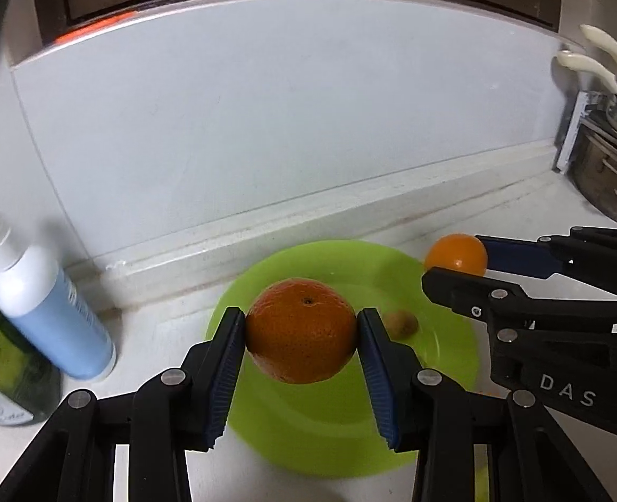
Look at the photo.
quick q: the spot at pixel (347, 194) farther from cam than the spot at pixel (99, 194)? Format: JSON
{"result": true}
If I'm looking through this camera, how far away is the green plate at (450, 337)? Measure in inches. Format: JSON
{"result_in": 9.7}
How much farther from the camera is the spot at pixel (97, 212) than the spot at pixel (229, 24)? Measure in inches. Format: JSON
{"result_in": 1.9}
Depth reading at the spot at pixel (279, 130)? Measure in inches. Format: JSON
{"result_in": 10.1}
